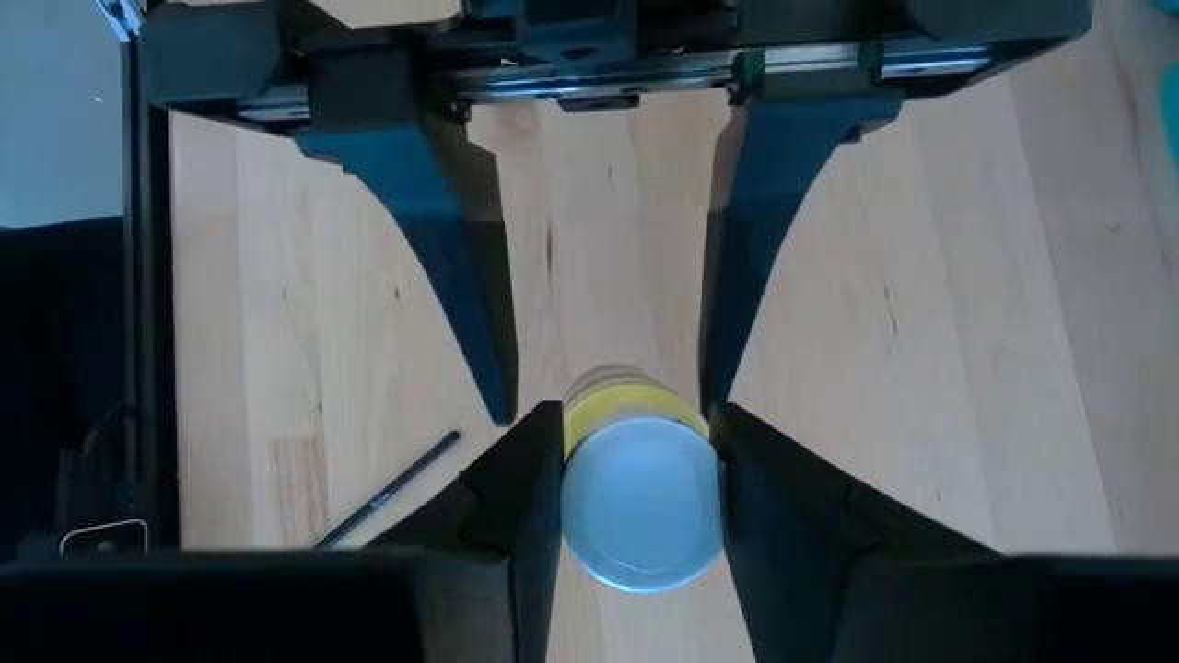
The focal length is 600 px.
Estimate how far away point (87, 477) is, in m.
0.310
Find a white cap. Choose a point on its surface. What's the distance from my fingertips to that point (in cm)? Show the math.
Where the fingertips would meet: at (644, 430), depth ≈ 10.9 cm
White cap: at (640, 488), depth ≈ 9.0 cm
Forward = object depth − fingertip depth = 9.0 − 10.9 = -1.9 cm
Right of the fingertips ≈ -0.2 cm
Down from the fingertips ≈ 0.6 cm
Distance = √(forward² + right² + down²) = √((-1.9)² + (-0.2)² + 0.6²) = 2.0 cm
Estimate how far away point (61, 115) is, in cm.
38.2
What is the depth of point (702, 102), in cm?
31.5
